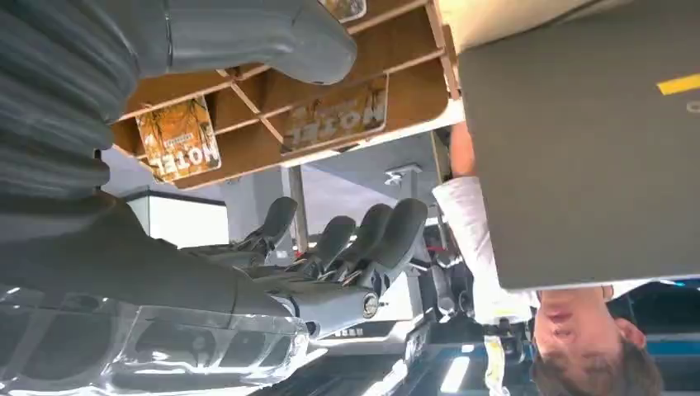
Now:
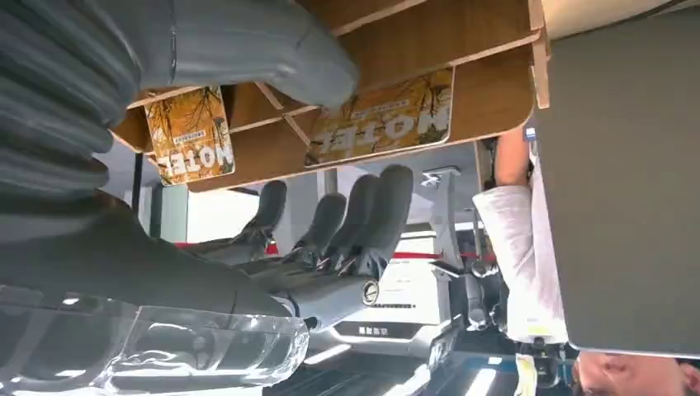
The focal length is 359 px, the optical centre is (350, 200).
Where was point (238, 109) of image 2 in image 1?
[221, 114]
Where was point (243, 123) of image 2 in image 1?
[226, 125]
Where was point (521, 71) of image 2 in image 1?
[438, 76]
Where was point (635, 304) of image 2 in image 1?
[545, 251]
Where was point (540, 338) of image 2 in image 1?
[504, 319]
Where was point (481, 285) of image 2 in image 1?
[448, 275]
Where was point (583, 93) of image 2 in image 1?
[503, 89]
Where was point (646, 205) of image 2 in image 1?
[552, 175]
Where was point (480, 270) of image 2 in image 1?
[445, 261]
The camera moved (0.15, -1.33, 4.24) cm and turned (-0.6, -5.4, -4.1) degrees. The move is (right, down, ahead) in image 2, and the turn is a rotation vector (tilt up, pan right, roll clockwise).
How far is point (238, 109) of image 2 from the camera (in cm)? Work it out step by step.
In image 1: (221, 114)
Lens distortion: small
Corrected for the turn = (221, 114) rotated by (0.6, 5.4, 4.1) degrees = (264, 105)
Parallax in x = 264 − 238 = 26 px
Pixels from centre = 264 − 350 = -86 px
Depth = (focal length × move right − pixels from centre × move ahead) / parallax = (359 × 0.15 − (-86) × 4.24) / 26 = (53.85 − (-364.64)) / 26 = 418.49 / 26 = 16.1 cm
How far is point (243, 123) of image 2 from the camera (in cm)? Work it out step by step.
In image 1: (226, 125)
Lens distortion: small
Corrected for the turn = (226, 125) rotated by (0.6, 5.4, 4.1) degrees = (268, 116)
Parallax in x = 268 − 243 = 25 px
Pixels from centre = 268 − 350 = -82 px
Depth = (focal length × move right − pixels from centre × move ahead) / parallax = (359 × 0.15 − (-82) × 4.24) / 25 = (53.85 − (-347.68)) / 25 = 401.53 / 25 = 16.1 cm
